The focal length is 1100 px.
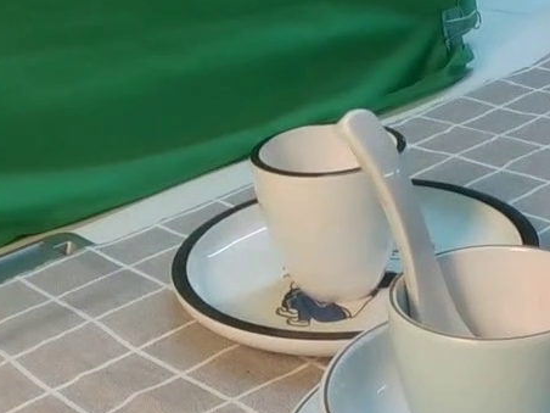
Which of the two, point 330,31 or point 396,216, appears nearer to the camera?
point 396,216

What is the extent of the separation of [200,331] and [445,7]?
1.468 ft

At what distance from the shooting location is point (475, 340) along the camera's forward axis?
342 mm

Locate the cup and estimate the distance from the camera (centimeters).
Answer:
(500, 374), 34.5 centimeters

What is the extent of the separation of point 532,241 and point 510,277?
6.36 inches

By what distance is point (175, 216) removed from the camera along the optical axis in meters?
0.688

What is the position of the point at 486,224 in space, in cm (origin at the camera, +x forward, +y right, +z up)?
(59.7, 11.5, -1.0)

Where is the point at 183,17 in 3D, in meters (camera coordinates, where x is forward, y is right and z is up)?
(0.724, -0.060, 0.124)

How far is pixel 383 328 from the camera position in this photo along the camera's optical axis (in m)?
0.433

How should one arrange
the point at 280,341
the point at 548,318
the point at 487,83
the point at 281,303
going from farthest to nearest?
the point at 487,83
the point at 281,303
the point at 280,341
the point at 548,318

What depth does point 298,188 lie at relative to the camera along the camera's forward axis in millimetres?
508

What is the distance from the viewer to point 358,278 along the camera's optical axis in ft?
1.779

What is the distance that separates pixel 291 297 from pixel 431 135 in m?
0.263

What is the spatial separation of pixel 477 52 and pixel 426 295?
607 mm

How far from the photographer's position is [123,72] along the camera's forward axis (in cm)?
70.1

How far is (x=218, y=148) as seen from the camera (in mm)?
758

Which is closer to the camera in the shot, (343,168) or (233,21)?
(343,168)

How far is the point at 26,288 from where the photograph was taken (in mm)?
613
